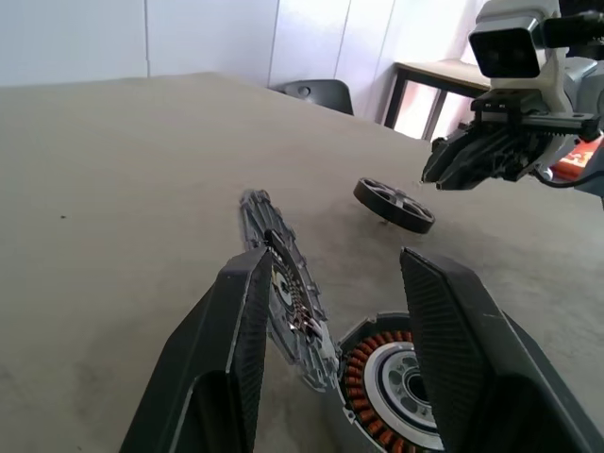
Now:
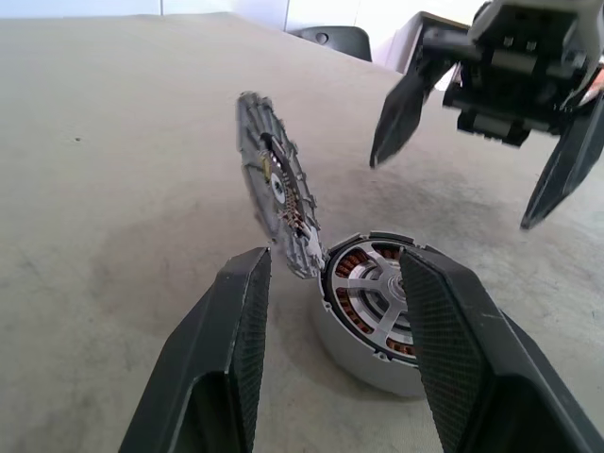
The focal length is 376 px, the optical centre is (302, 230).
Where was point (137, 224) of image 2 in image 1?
[126, 316]
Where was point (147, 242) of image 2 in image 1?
[138, 338]
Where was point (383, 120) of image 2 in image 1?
moved
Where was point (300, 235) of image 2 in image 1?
[312, 336]
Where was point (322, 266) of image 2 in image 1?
[337, 366]
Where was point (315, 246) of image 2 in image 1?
[328, 346]
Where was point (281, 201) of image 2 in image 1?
[289, 303]
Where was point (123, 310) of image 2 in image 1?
[112, 433]
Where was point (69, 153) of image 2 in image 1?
[51, 234]
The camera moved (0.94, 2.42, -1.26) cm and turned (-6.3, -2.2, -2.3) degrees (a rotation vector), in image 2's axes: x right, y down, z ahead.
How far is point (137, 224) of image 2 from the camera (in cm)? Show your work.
Match in image 1: (126, 316)
Lens distortion: small
With the camera's turn undone = (126, 316) rotated by (6.3, 2.2, 2.3) degrees = (144, 266)
Shift in y = 266 − 224 = 42 px
Pixels from centre = 266 − 230 = 36 px
Depth = (focal length × move down − pixels from centre × move ahead) / shift = (376 × 2.42 − 36 × (-1.26)) / 42 = (909.92 − (-45.36)) / 42 = 955.28 / 42 = 22.7 cm
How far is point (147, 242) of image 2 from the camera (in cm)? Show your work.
Match in image 1: (138, 338)
Lens distortion: small
With the camera's turn undone = (138, 338) rotated by (6.3, 2.2, 2.3) degrees = (155, 287)
Shift in y = 287 − 242 = 45 px
Pixels from centre = 287 − 230 = 57 px
Depth = (focal length × move down − pixels from centre × move ahead) / shift = (376 × 2.42 − 57 × (-1.26)) / 45 = (909.92 − (-71.82)) / 45 = 981.74 / 45 = 21.8 cm
